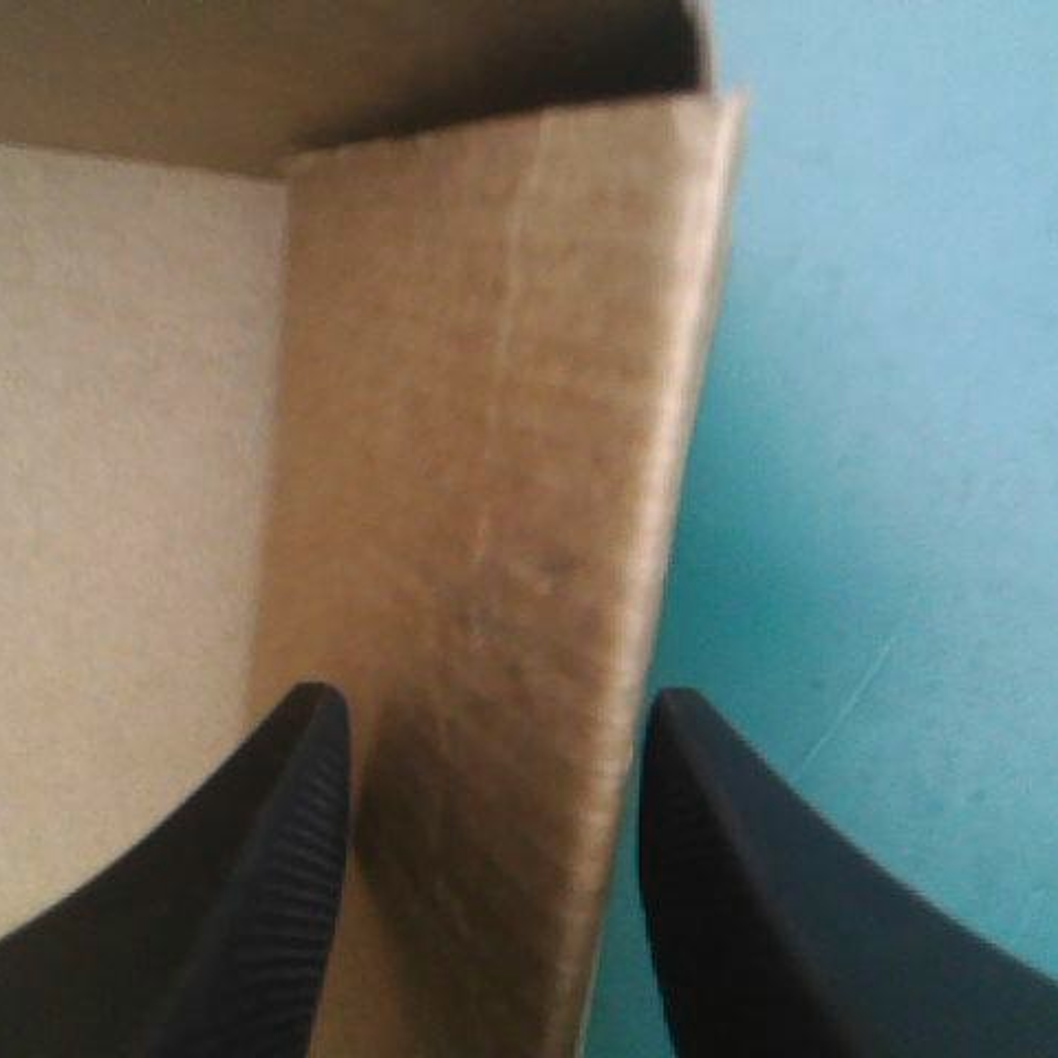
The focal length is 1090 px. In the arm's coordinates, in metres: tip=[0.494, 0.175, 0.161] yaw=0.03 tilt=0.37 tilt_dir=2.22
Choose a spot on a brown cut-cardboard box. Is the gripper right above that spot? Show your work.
Brown cut-cardboard box: pixel (243, 347)
Going straight down, the gripper lands at: (579, 631)
Gap right in the image ≈ -0.064 m
Gap up in the image ≈ 0.050 m
Image right, in the arm's axes = (cos(yaw), sin(yaw)) = (cos(0.03), sin(0.03)) = (1.000, 0.030)
Image up, in the arm's axes = (-sin(yaw), cos(yaw)) = (-0.030, 1.000)
Move = gap right * image right + gap up * image up = -0.064 * (1.000, 0.030) + 0.050 * (-0.030, 1.000) = (-0.066, 0.048) m
Target = tip + move = (0.494, 0.175) + (-0.066, 0.048) = (0.428, 0.223) m
Distance to move = sqrt((-0.066)^2 + 0.048^2) = 0.082 m
Lined up (within 0.02 m)? 0.082 >= 0.02, so no
